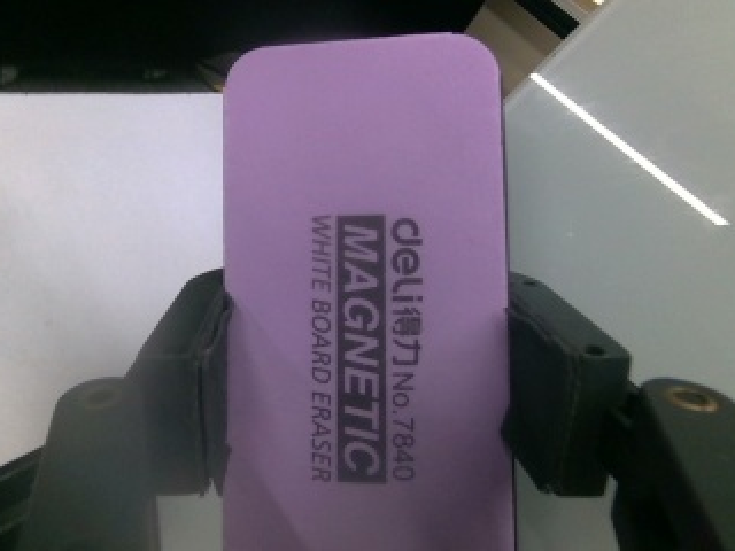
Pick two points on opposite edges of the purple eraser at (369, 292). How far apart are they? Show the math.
True span ≈ 4.9 cm
Opposite edges: (230, 292), (506, 292)
Span in the image = 506 − 230 = 276 px
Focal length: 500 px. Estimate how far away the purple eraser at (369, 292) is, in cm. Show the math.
Distance = focal length × true span / span in the image = 500 × 4.9 / 276 = 8.9 cm
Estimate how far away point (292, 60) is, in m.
0.09
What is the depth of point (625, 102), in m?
0.09
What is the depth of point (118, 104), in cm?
37.9
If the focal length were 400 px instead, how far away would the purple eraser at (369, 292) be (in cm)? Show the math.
Distance = focal length × true span / span in the image = 400 × 4.9 / 276 = 7.1 cm
